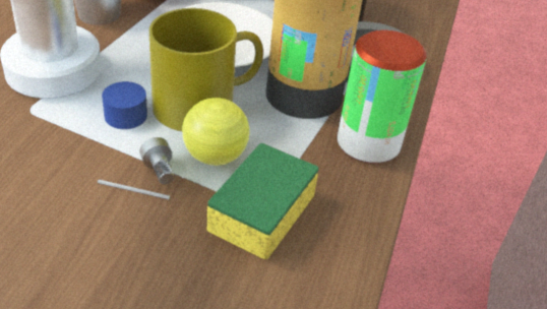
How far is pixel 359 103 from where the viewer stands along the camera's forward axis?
0.647 meters

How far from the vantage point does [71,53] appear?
0.728m

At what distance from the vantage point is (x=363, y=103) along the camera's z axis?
0.644 m

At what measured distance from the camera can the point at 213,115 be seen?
24.62 inches

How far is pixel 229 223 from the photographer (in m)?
0.577

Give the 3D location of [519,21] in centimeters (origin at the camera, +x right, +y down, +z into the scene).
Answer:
(88.0, -47.8, 247.4)

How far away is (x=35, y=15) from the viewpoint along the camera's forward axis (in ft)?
2.220

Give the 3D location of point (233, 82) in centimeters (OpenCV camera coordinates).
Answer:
(-4.3, -7.6, 70.5)

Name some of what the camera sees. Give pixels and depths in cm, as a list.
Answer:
- ball (216, 131): 62.2 cm
- can (380, 95): 63.0 cm
- bolt (158, 158): 63.5 cm
- cylinder (124, 105): 68.1 cm

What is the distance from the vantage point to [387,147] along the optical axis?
67.6cm

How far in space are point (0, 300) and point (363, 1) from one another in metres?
0.569

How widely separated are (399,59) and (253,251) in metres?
0.219

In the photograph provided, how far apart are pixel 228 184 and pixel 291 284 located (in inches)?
4.07

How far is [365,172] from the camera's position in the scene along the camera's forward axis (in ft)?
2.233
